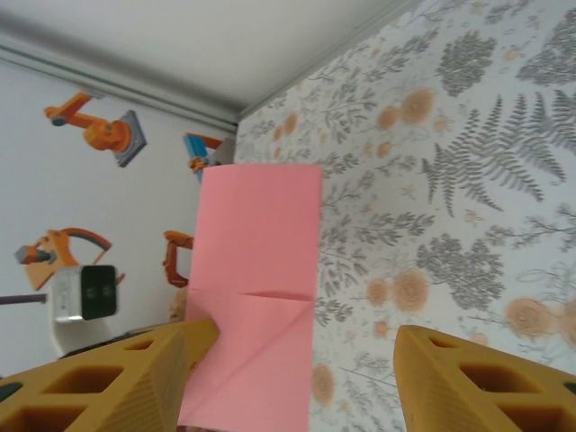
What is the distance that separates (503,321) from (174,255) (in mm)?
658

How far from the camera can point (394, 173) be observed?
15.39 inches

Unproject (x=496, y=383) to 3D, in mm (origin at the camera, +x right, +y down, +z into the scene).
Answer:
(43, 35, 73)

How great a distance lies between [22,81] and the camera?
0.65 metres

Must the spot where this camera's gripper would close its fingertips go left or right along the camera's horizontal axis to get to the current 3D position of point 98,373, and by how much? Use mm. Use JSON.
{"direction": "left", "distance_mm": 40}

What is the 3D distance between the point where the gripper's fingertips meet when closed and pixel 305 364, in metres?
0.17

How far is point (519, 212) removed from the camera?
275 mm

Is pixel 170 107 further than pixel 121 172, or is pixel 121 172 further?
pixel 170 107

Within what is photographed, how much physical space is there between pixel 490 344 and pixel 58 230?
0.71 m

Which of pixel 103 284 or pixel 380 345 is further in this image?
pixel 380 345

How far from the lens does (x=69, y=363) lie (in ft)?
0.23

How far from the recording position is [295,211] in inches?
10.26

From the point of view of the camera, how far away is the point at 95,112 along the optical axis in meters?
0.71

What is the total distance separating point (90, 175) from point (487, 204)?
69.6 cm

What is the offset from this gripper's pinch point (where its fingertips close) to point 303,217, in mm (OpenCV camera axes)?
(10, -33, 165)

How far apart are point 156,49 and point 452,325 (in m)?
0.66

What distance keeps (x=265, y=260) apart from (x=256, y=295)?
0.03 meters

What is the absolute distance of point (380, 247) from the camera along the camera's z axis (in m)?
0.39

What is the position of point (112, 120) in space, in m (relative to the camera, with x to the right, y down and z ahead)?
(-0.367, -0.198, 0.732)

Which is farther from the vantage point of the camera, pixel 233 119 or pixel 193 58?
pixel 233 119

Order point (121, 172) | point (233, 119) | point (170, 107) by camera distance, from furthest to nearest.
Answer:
point (233, 119) > point (170, 107) > point (121, 172)

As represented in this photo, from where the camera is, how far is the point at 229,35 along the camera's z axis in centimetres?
58.3

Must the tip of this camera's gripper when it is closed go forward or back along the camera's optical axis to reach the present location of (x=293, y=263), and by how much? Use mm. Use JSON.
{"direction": "forward", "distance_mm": 162}

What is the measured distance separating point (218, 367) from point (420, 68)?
35.6cm

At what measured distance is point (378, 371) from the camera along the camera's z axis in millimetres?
363

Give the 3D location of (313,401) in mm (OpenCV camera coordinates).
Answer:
(31, 232, 438)

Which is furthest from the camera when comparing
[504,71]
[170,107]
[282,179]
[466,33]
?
[170,107]
